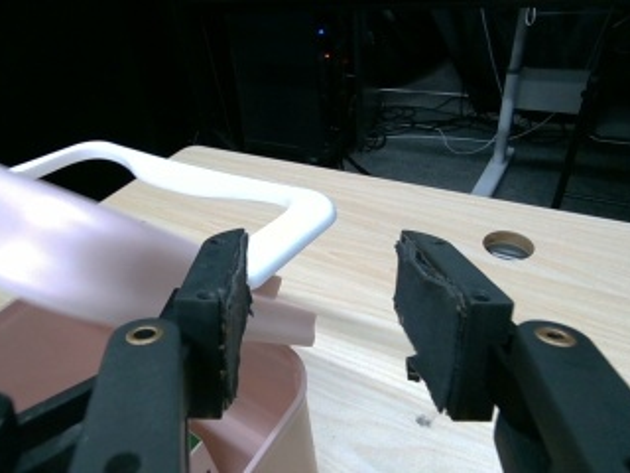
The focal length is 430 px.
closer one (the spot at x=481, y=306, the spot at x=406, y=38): spot at x=481, y=306
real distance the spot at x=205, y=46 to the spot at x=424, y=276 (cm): 168.9
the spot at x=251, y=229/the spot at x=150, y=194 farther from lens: spot at x=150, y=194
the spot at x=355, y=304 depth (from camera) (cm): 42.1
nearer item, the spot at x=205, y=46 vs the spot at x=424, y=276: spot at x=424, y=276
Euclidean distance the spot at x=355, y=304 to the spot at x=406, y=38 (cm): 201.3
